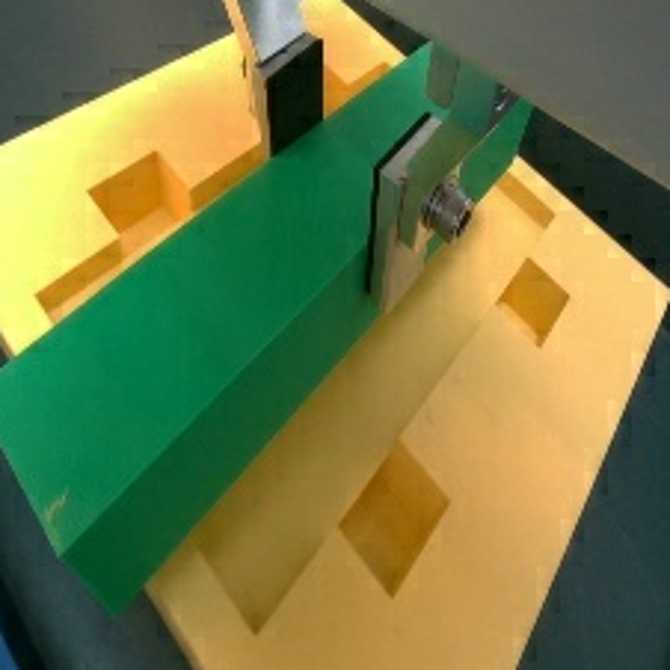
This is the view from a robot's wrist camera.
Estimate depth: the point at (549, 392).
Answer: 18.3 centimeters.
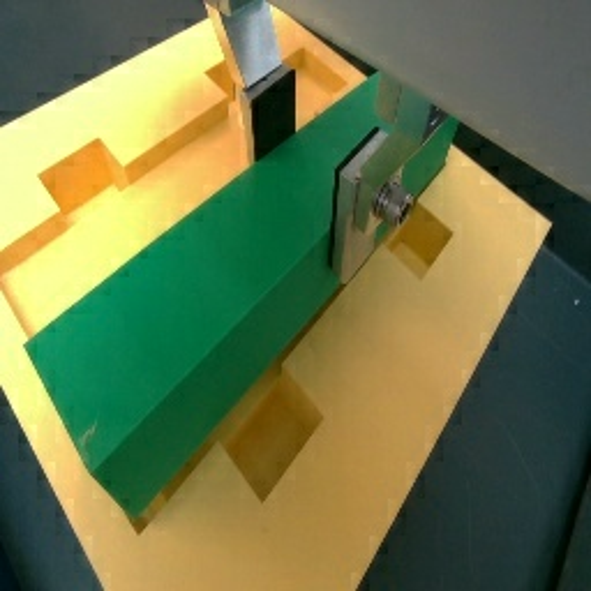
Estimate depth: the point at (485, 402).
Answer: 20.5 centimeters.
